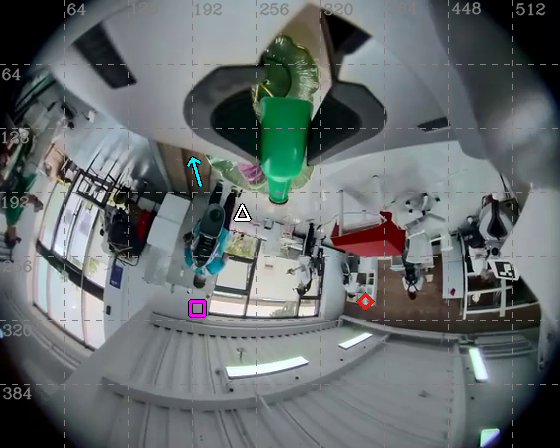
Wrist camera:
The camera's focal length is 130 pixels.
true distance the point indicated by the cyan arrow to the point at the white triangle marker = 1.78 metres
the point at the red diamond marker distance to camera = 3.60 metres
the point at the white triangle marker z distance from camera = 3.10 metres
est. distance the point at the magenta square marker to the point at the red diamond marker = 4.73 metres
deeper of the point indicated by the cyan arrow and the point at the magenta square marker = the point at the magenta square marker
